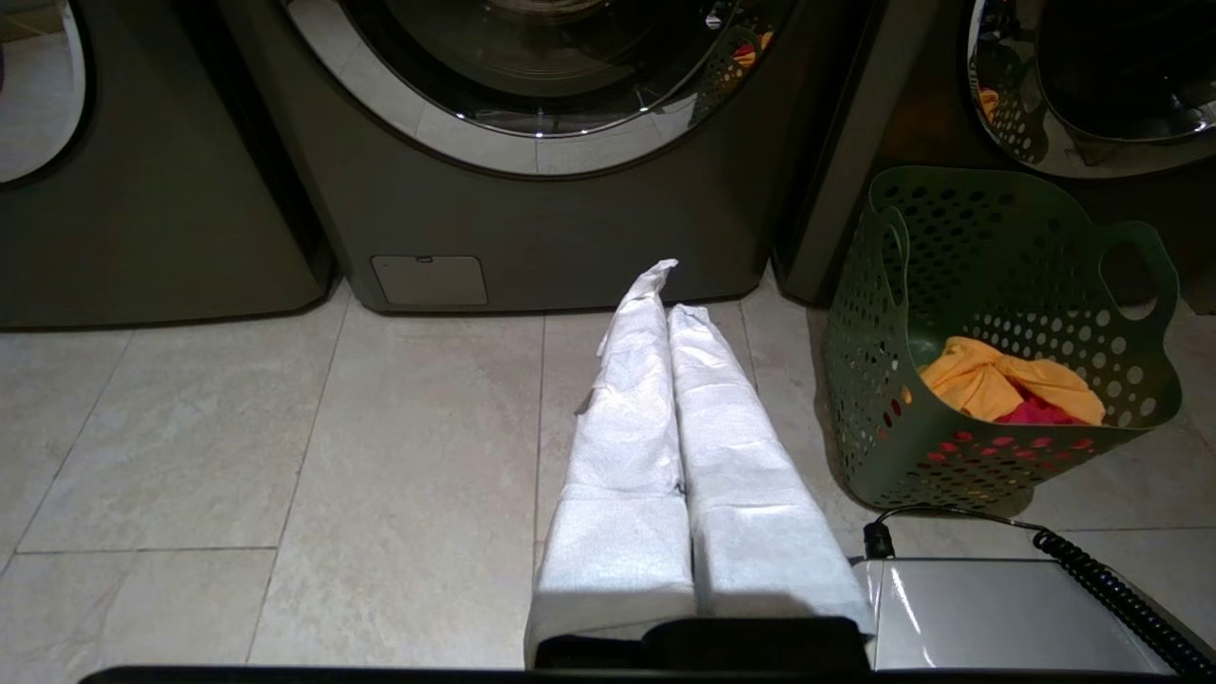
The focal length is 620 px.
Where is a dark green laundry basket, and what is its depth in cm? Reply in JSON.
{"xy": [977, 250], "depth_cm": 86.6}
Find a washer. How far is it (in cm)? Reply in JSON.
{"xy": [542, 143], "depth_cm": 72.1}
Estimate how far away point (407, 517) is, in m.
0.795
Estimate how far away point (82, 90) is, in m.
0.653
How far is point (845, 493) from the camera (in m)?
0.828
